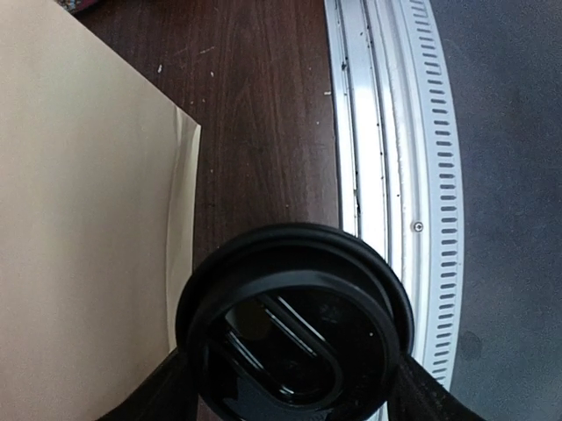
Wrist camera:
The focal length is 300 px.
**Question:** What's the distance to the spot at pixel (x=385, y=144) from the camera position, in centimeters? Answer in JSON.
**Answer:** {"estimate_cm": 26.7}

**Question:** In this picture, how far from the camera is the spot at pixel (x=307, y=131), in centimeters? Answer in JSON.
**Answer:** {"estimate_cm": 27.1}

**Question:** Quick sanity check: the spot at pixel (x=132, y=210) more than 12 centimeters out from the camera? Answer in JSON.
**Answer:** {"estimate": true}

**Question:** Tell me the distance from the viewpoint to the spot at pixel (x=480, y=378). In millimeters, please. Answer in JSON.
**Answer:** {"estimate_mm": 266}

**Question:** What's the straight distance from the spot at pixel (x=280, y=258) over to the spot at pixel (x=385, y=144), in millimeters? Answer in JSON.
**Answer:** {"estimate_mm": 219}

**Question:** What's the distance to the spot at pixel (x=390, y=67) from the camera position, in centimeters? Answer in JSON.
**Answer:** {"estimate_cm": 26.3}

